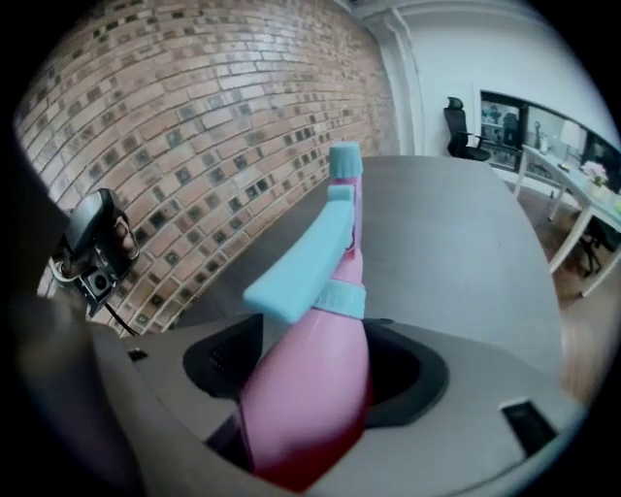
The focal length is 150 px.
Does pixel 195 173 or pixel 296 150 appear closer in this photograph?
pixel 195 173

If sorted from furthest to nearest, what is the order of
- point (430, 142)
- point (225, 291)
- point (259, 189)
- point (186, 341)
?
point (430, 142) > point (259, 189) > point (225, 291) > point (186, 341)

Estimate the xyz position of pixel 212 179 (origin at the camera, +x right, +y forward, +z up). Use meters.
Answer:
(-0.331, 0.423, 0.222)

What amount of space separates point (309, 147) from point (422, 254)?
72.9cm

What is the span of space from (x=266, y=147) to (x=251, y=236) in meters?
0.380

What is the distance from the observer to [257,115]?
1.483 ft

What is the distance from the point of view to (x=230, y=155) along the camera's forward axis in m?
0.440

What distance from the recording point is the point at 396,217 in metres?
0.353

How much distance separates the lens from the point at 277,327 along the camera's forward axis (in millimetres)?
247

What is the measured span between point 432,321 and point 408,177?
0.544 meters

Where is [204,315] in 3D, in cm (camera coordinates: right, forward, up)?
(-28.1, 31.7, -19.2)

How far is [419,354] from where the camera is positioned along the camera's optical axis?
3.8 centimetres

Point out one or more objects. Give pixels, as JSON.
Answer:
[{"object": "pink bottle", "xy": [309, 378]}]

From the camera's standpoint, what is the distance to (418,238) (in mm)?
283

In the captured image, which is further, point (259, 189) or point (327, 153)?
point (327, 153)

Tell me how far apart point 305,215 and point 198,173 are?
0.391 m

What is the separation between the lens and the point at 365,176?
604 mm

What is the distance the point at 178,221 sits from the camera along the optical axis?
37.4 cm
